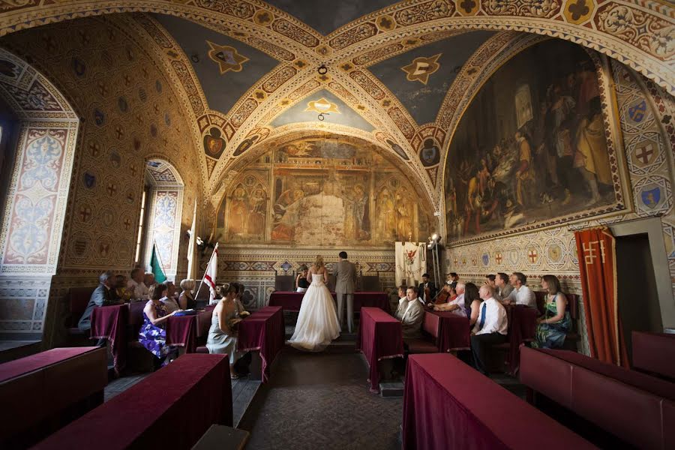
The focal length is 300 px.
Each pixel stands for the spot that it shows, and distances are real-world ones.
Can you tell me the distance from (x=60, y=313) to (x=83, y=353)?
346 cm

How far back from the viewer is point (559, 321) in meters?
4.92

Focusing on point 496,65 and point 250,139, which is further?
point 250,139

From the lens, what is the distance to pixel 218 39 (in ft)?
24.5

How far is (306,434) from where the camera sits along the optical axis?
3.23 meters

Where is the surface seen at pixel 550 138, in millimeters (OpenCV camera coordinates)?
(4300, -1746, 6113)

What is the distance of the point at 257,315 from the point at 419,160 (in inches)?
337

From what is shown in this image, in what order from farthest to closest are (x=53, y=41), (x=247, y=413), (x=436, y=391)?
1. (x=53, y=41)
2. (x=247, y=413)
3. (x=436, y=391)

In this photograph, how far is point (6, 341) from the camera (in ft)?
15.2

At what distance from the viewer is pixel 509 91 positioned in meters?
7.50

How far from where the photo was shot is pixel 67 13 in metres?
4.24

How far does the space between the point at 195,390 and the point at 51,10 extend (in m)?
5.30

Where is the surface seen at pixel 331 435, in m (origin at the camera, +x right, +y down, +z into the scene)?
(-0.06, 2.23, 3.21)

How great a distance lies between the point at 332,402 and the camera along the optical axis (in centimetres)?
403

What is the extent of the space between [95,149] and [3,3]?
2.46 meters

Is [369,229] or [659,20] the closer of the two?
[659,20]

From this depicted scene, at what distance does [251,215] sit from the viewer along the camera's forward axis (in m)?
12.5

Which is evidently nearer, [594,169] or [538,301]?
[594,169]

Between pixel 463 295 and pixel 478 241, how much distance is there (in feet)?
10.6

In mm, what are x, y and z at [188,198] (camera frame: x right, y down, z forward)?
(-4831, -864, 9844)

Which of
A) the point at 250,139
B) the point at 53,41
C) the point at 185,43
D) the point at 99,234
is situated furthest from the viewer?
the point at 250,139

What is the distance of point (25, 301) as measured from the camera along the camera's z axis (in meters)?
4.79

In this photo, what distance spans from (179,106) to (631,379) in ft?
35.1
